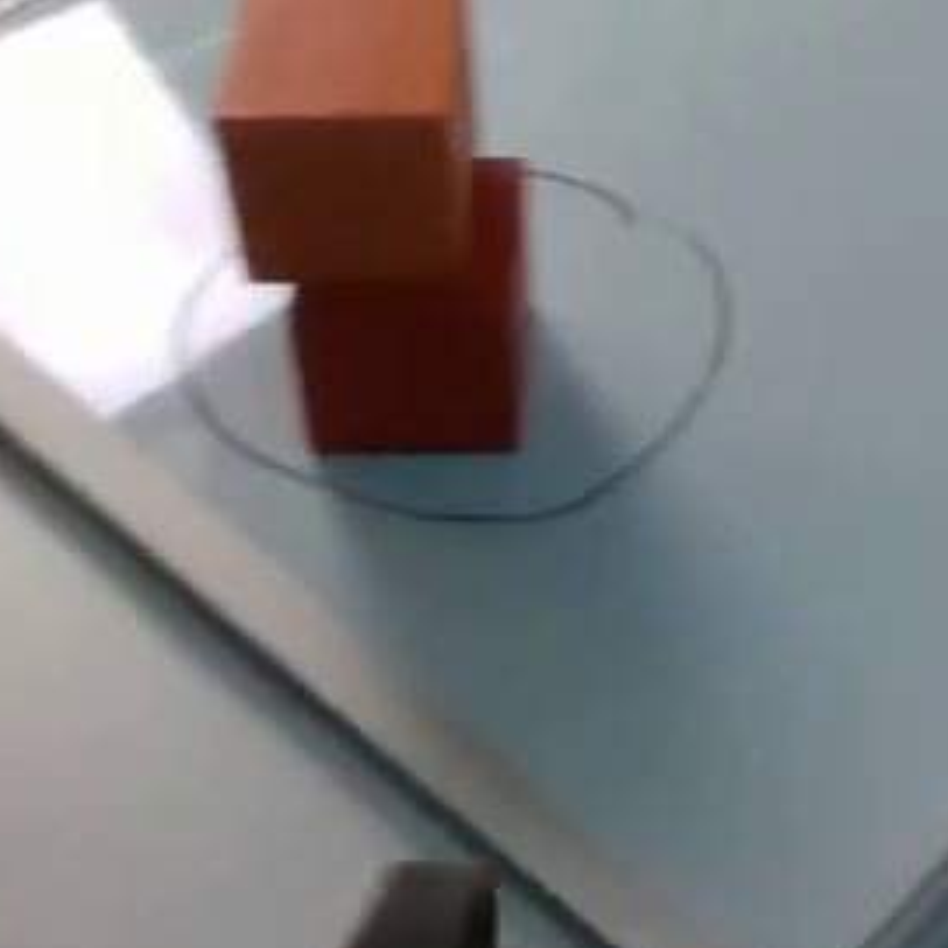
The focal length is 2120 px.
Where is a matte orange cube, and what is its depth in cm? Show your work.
Location: (348, 89)
Endpoints: (218, 122), (470, 122)
Apparent size = 470 - 218 = 252 px
Physical size ≈ 5.1 cm
Depth = focal length * physical size / apparent size = 2120 * 5.1 / 252 = 42.9 cm
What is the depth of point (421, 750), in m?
0.452
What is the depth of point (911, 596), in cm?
47.7
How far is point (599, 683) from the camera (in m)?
0.462
